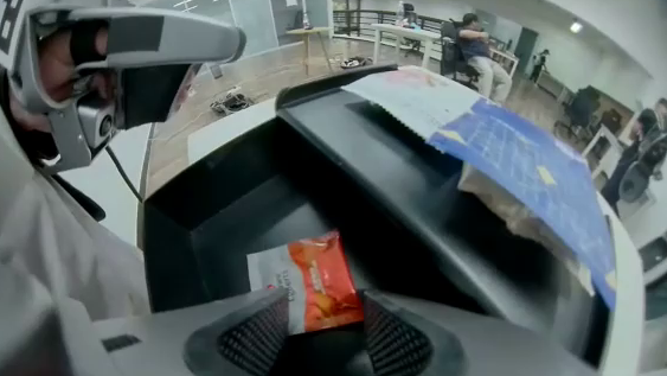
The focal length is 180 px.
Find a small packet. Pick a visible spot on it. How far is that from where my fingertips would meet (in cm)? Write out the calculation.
Where the fingertips would meet: pixel (316, 286), depth ≈ 10.7 cm
Small packet: pixel (316, 297), depth ≈ 9.8 cm
Ahead = object depth - fingertip depth = 9.8 - 10.7 = -0.9 cm
Right of the fingertips ≈ 0.1 cm
Down from the fingertips ≈ 0.3 cm
Total distance = √(ahead² + right² + down²) = √((-0.9)² + 0.1² + 0.3²) = 1.0 cm
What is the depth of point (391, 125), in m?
0.103
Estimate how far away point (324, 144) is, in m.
0.095
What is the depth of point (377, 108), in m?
0.115
